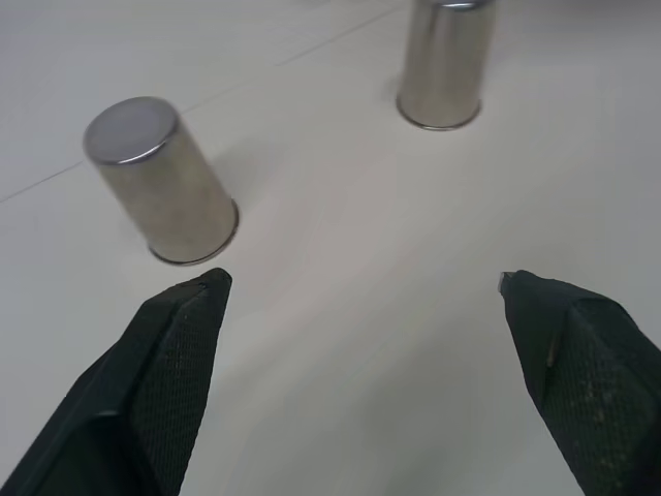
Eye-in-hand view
- straight-line distance point (536, 401) to point (192, 323) (cm): 7.0
- depth order point (479, 99) vs point (172, 422) - farther: point (479, 99)
- lens-to-point (542, 313) distance (cm): 7.9
- point (516, 324) camera range (cm): 9.1
- d(point (542, 313), point (637, 340)) (cm): 1.7
- depth reading for point (192, 323) (cm): 7.7
- point (637, 340) range from camera (cm): 6.3
- dist point (479, 99) to point (516, 324) (cm): 26.2
